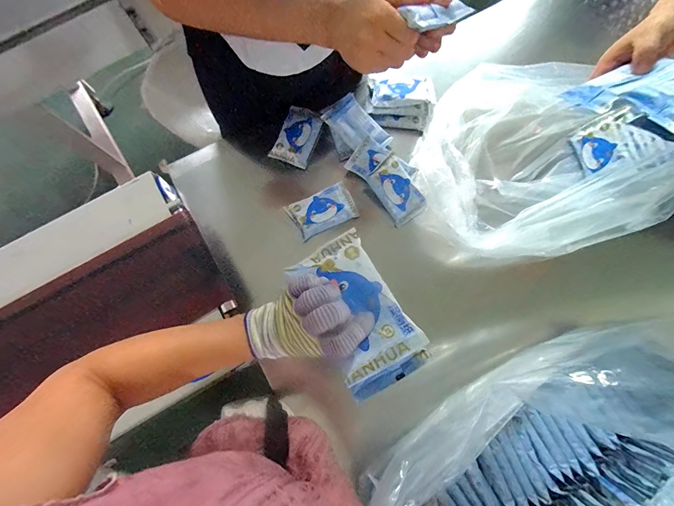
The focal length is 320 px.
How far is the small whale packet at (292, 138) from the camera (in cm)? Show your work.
Edge pixels: (309, 109), (286, 163)
Real size: about 13.3 cm
Size in the image = sqrt((309 - 286)^2 + (163 - 109)^2) = 59 px
Distance = focal length * real size / size in the image = 320 * 13.3 / 59 = 72.1 cm
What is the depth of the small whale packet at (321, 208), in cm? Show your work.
Edge pixels: (295, 223), (352, 197)
Real size: about 13.6 cm
Size in the image = sqrt((352 - 295)^2 + (223 - 197)^2) = 63 px
Distance = focal length * real size / size in the image = 320 * 13.6 / 63 = 69.1 cm
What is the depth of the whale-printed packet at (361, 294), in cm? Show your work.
Edge pixels: (317, 249), (399, 380)
Real size: about 15.7 cm
Size in the image = sqrt((399 - 317)^2 + (380 - 249)^2) = 155 px
Distance = focal length * real size / size in the image = 320 * 15.7 / 155 = 32.4 cm
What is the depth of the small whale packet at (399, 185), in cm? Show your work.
Edge pixels: (380, 165), (415, 216)
Real size: about 13.5 cm
Size in the image = sqrt((415 - 380)^2 + (216 - 165)^2) = 62 px
Distance = focal length * real size / size in the image = 320 * 13.5 / 62 = 69.7 cm
